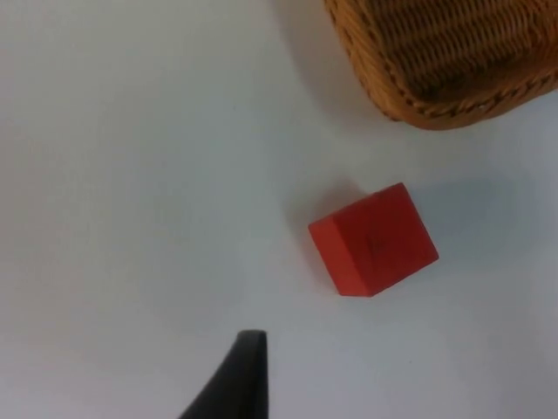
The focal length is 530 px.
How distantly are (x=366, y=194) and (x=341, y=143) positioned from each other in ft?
0.122

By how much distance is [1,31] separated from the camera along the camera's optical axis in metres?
0.311

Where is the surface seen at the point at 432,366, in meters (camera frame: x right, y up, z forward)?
(0.096, -0.094, 0.342)

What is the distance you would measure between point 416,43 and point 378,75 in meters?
0.087

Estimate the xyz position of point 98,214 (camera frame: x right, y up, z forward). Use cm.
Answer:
(-10.5, 0.3, 30.7)

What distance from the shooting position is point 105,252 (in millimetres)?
305

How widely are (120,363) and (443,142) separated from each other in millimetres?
250

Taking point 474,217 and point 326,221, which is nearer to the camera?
point 326,221

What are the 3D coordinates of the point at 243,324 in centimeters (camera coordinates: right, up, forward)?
(-2.3, -6.3, 31.8)

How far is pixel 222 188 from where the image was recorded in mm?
327

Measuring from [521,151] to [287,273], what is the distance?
193 millimetres

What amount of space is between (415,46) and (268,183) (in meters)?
0.138

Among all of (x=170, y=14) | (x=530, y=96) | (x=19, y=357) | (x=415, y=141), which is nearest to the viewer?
(x=19, y=357)

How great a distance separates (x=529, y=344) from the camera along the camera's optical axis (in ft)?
1.185

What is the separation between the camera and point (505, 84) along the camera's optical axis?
313 mm

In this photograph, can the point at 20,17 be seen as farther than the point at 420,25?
No

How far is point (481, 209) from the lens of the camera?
0.367 metres

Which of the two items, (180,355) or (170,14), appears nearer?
(180,355)

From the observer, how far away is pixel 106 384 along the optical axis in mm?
295

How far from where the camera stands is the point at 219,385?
3.58 inches

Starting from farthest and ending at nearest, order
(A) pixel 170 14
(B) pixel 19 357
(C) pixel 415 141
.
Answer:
(C) pixel 415 141, (A) pixel 170 14, (B) pixel 19 357

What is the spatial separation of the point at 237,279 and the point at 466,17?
0.240 meters

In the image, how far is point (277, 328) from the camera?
1.056 feet
